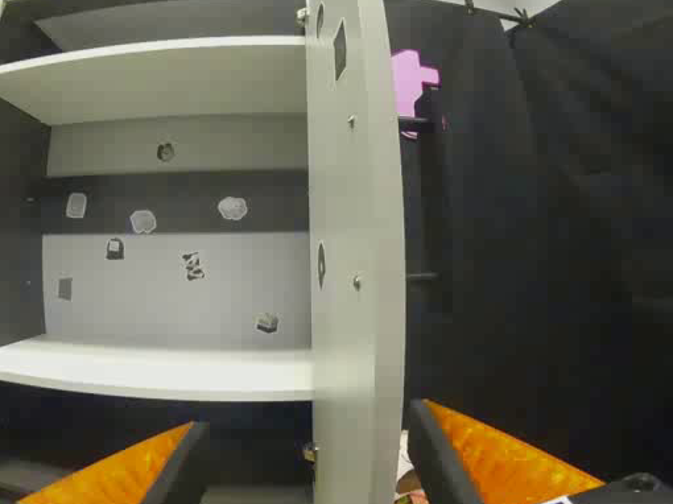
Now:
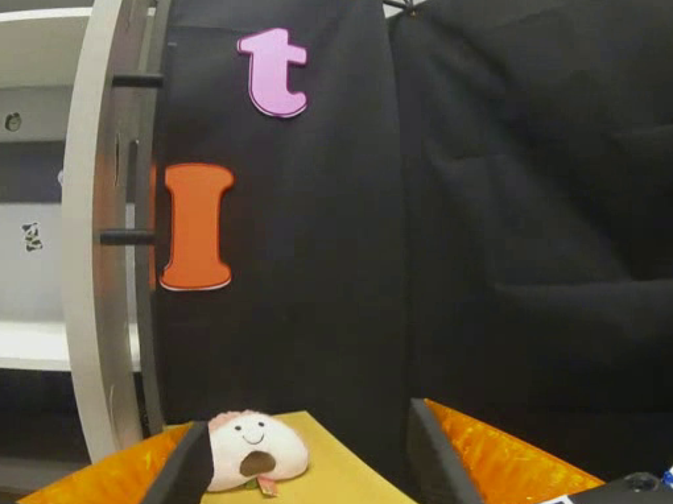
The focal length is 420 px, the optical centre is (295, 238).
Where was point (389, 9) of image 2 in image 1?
[507, 24]
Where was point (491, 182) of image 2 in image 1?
[629, 196]
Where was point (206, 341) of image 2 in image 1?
hidden
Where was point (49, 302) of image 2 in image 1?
[218, 332]
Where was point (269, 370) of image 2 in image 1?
[421, 391]
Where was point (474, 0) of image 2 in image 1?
[587, 11]
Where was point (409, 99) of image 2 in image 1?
[541, 115]
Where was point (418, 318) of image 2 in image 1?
[563, 335]
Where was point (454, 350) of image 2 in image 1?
[597, 366]
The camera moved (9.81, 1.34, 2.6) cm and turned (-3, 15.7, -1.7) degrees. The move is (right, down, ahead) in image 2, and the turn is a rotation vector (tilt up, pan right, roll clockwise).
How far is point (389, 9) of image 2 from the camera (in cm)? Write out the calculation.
Same point in image 1: (507, 24)
Lens distortion: too large to triangulate
Estimated depth ≈ 129.1 cm
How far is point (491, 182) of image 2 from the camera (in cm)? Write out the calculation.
Same point in image 1: (629, 196)
Lens distortion: too large to triangulate
Estimated depth ≈ 97.4 cm
